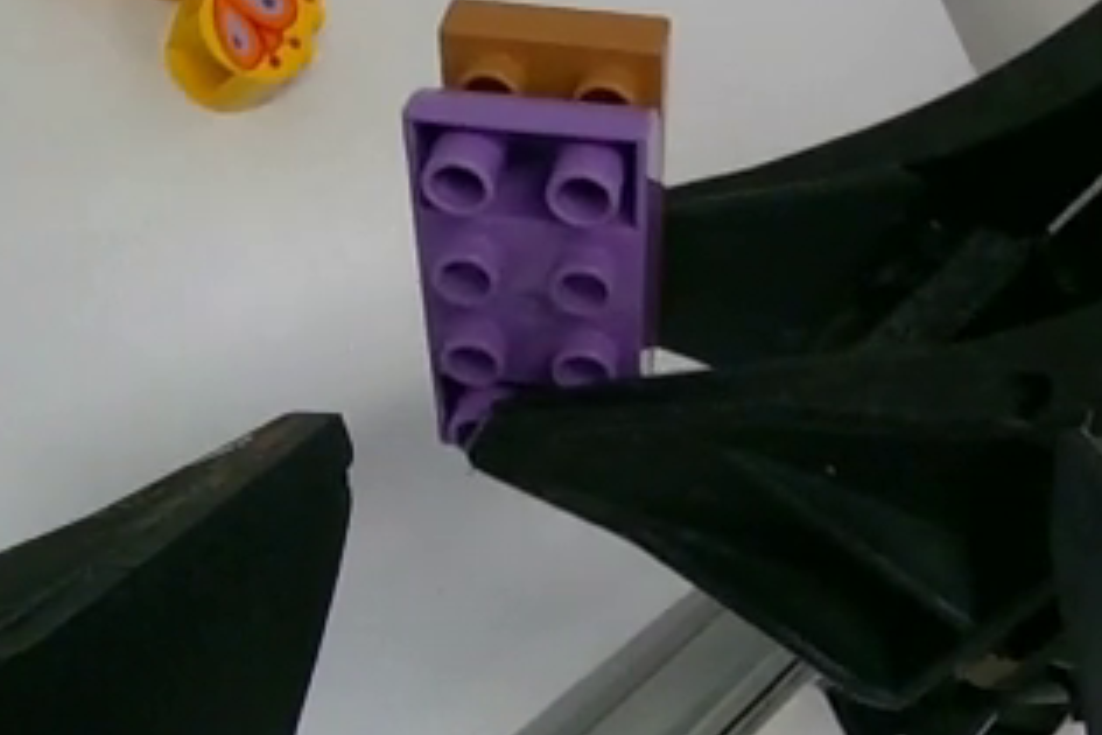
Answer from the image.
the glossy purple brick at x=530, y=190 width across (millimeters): 31
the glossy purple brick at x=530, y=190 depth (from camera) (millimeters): 183
